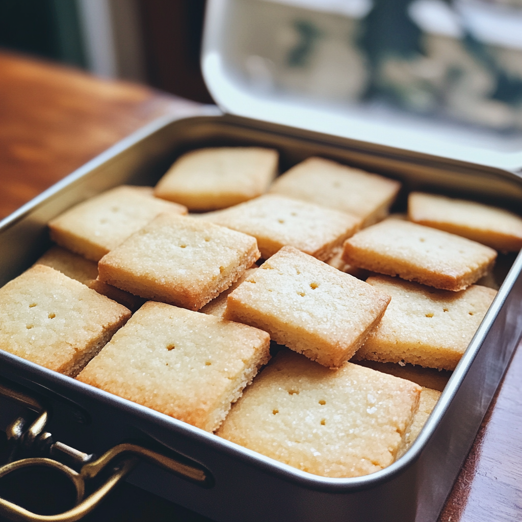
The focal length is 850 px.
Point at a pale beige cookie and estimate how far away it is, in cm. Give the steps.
Position in the image: (324, 416)
Endpoints: (230, 413), (412, 419)
Size in pixels = √((412 - 230)² + (419 - 413)²) = 182 px
Real size ≈ 5.4 cm
Depth = focal length × real size / size in pixels = 850 × 5.4 / 182 = 25.2 cm
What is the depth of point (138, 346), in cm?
27.0
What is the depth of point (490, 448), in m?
0.28
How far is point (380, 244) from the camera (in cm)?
30.7
